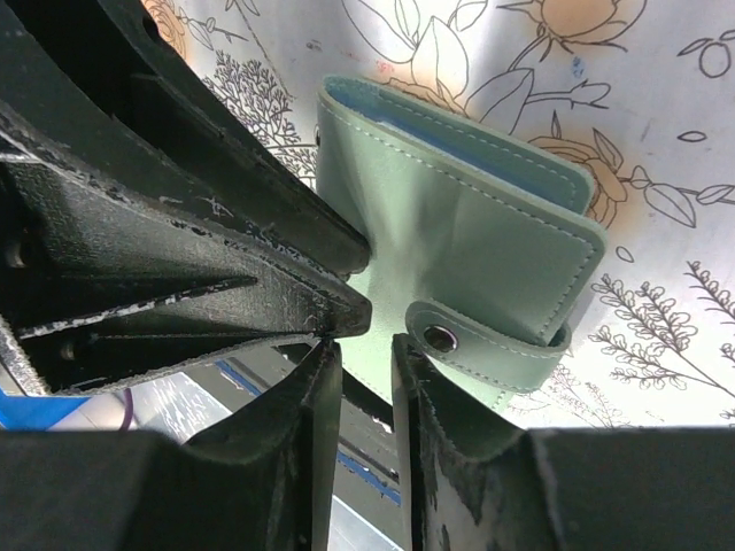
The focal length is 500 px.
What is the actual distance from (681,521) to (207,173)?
11.8 centimetres

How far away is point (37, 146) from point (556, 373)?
0.137 m

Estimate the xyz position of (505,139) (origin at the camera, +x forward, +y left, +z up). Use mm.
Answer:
(110, -31, 30)

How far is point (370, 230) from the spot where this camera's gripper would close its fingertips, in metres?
0.034

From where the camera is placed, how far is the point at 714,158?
91 mm

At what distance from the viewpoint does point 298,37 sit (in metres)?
0.137

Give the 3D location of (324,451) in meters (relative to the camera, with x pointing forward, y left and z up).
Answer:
(0.098, 0.009, -0.035)

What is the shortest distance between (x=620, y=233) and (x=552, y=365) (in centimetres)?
3.8

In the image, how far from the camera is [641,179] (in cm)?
10.2

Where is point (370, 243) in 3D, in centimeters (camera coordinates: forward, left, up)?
(14.4, -0.1, 0.9)

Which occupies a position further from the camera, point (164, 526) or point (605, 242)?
point (605, 242)

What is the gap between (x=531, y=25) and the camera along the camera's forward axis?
98 mm

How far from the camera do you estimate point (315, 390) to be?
0.097 meters

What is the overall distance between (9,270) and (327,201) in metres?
0.080

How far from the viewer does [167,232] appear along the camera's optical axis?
105 mm

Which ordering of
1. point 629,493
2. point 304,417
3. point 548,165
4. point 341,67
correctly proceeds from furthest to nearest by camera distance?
point 341,67 > point 548,165 > point 304,417 > point 629,493

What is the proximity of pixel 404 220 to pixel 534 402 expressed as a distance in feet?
0.254

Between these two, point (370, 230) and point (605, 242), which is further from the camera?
point (370, 230)

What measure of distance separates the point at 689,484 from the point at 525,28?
0.094m

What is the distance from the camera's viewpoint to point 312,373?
0.107 metres

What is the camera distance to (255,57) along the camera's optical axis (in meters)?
0.152

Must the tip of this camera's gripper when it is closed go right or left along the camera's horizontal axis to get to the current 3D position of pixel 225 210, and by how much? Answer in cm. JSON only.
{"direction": "left", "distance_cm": 3.0}

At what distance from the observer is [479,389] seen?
0.149 m

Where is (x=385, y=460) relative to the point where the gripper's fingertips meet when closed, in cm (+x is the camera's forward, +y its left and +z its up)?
(10.5, -1.0, -7.5)

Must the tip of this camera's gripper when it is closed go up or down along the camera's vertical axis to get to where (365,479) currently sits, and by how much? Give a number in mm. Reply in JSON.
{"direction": "down", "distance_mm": 94}

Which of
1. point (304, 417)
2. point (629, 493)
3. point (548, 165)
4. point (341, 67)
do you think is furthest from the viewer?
point (341, 67)

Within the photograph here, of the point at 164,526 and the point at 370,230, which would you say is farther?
the point at 370,230
